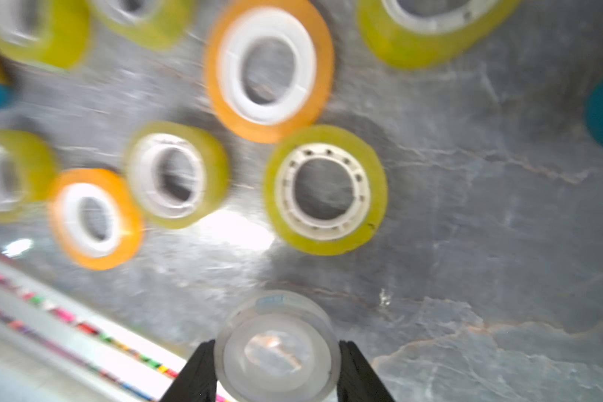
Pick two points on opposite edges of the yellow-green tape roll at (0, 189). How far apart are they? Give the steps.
Actual span ~ 4.9 cm
Edge pixels: (3, 223), (8, 129)
Apparent span = sqrt((8 - 3)**2 + (223 - 129)**2) = 94 px
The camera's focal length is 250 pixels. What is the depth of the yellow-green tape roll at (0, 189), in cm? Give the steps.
Depth = focal length * actual span / apparent span = 250 * 4.9 / 94 = 13.0 cm
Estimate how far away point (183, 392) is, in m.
0.068
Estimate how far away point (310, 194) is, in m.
0.118
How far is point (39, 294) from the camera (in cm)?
17.0
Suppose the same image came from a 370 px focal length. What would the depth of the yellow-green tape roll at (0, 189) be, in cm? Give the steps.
Depth = focal length * actual span / apparent span = 370 * 4.9 / 94 = 19.3 cm
